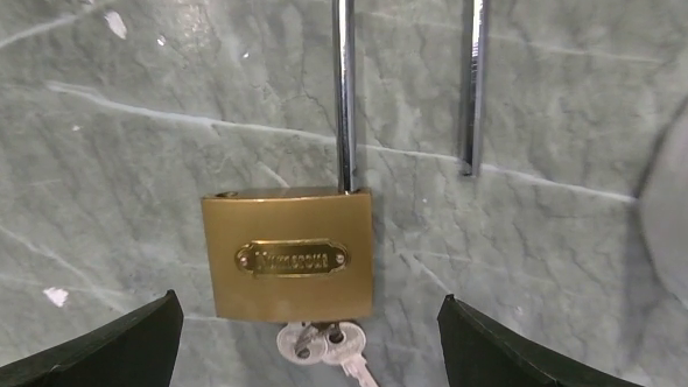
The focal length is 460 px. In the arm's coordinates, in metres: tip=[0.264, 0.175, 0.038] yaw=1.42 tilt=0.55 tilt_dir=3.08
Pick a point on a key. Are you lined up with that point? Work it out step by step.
Key: at (344, 354)
Where the gripper would land: (310, 298)
Gap right in the picture ~ 0.012 m
Gap up in the picture ~ -0.031 m
Picture right, in the arm's axes = (cos(yaw), sin(yaw)) = (cos(1.42), sin(1.42)) = (0.150, 0.989)
Picture up, in the arm's axes = (-sin(yaw), cos(yaw)) = (-0.989, 0.150)
Move = gap right * picture right + gap up * picture up = 0.012 * (0.150, 0.989) + (-0.031) * (-0.989, 0.150) = (0.032, 0.007) m
Target = tip + move = (0.264, 0.175) + (0.032, 0.007) = (0.296, 0.182) m
Distance to move = sqrt(0.032**2 + 0.007**2) = 0.033 m
Lined up (within 0.02 m)? 0.033 >= 0.02, so no
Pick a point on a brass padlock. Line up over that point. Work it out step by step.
Brass padlock: at (289, 250)
Where the gripper would land: (310, 298)
Gap right in the picture ~ -0.007 m
Gap up in the picture ~ 0.018 m
Picture right, in the arm's axes = (cos(yaw), sin(yaw)) = (cos(1.42), sin(1.42)) = (0.150, 0.989)
Picture up, in the arm's axes = (-sin(yaw), cos(yaw)) = (-0.989, 0.150)
Move = gap right * picture right + gap up * picture up = -0.007 * (0.150, 0.989) + 0.018 * (-0.989, 0.150) = (-0.019, -0.004) m
Target = tip + move = (0.264, 0.175) + (-0.019, -0.004) = (0.245, 0.171) m
Distance to move = sqrt((-0.019)**2 + (-0.004)**2) = 0.019 m
Lined up already (within 0.02 m)? 0.019 < 0.02, so yes
